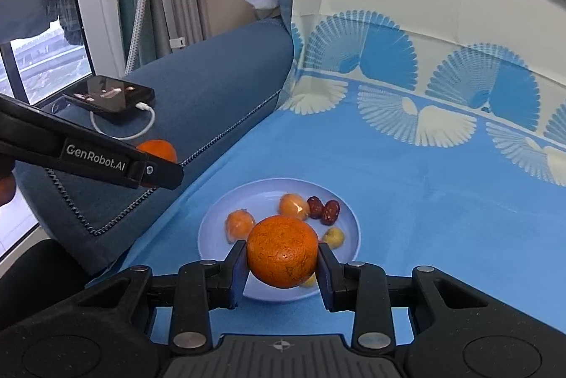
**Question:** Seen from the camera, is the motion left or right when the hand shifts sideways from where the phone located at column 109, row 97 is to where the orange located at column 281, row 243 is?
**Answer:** right

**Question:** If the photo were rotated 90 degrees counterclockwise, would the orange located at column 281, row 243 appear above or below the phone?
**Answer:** above

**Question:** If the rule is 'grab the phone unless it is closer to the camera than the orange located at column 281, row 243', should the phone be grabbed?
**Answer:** yes

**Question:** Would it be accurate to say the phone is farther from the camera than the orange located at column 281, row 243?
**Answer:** yes

